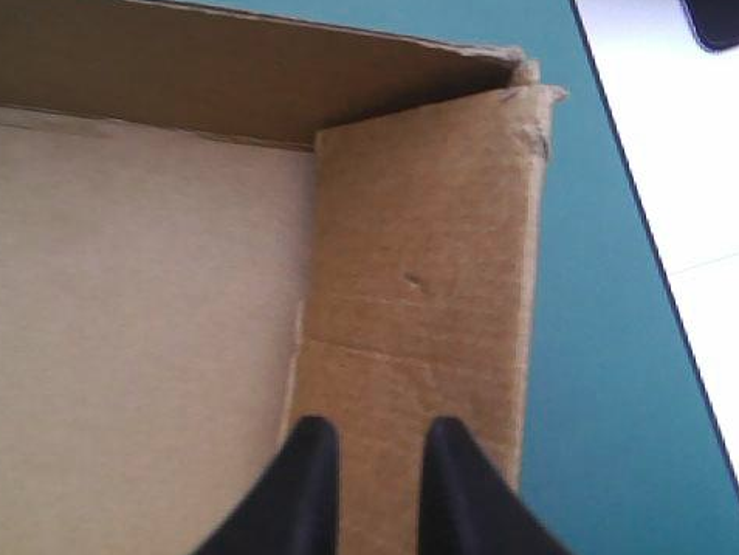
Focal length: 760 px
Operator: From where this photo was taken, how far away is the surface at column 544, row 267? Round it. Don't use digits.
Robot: thirty centimetres
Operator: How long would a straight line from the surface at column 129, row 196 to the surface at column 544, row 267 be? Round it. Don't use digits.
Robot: sixteen centimetres
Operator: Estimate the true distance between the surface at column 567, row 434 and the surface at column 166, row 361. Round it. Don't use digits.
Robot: sixteen centimetres
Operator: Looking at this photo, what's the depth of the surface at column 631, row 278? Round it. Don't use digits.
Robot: thirty centimetres
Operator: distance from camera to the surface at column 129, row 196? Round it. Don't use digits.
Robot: twenty-nine centimetres
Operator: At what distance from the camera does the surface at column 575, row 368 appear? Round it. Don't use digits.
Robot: thirty centimetres
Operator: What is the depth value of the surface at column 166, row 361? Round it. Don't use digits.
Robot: twenty-nine centimetres
